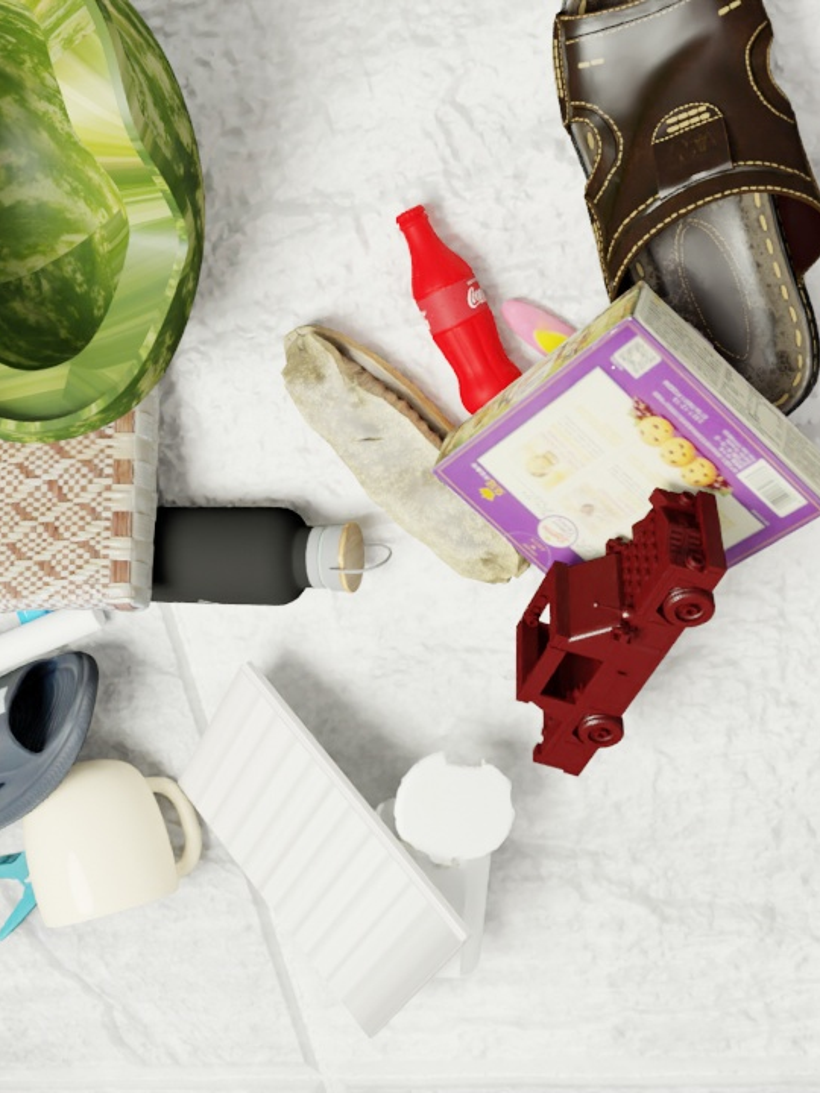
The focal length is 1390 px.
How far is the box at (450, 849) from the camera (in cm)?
85.5
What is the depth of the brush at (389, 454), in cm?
80.5
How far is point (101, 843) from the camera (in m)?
0.90
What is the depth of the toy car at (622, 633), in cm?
72.7
